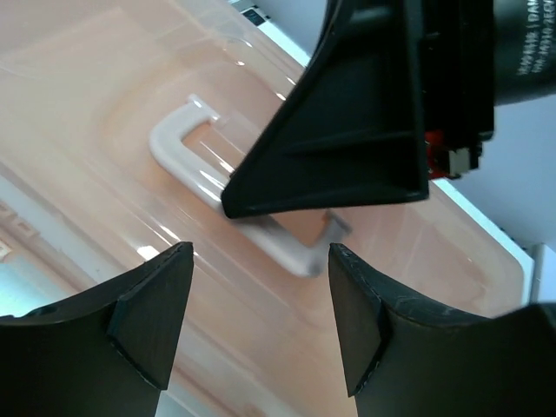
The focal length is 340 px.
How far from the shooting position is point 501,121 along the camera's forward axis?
0.556m

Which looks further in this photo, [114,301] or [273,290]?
[273,290]

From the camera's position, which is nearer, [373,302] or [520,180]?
[373,302]

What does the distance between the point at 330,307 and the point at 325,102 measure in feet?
0.580

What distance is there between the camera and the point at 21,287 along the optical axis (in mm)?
213

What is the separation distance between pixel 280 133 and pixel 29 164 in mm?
176

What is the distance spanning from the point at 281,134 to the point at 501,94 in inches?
3.26

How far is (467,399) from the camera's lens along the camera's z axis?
49mm

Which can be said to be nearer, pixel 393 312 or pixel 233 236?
pixel 393 312

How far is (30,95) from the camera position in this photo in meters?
0.229

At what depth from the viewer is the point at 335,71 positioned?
0.391 ft

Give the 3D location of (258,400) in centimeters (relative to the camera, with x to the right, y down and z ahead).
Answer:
(-0.8, 11.9, 21.3)

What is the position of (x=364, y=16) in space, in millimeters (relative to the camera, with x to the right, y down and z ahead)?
(29, -62, 107)

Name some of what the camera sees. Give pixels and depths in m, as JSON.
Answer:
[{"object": "lid", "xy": [104, 104], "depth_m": 0.250}]

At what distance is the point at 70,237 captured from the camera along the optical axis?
212 mm

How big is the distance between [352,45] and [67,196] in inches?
7.52

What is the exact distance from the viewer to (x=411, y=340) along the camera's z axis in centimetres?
6.0

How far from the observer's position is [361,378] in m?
0.093
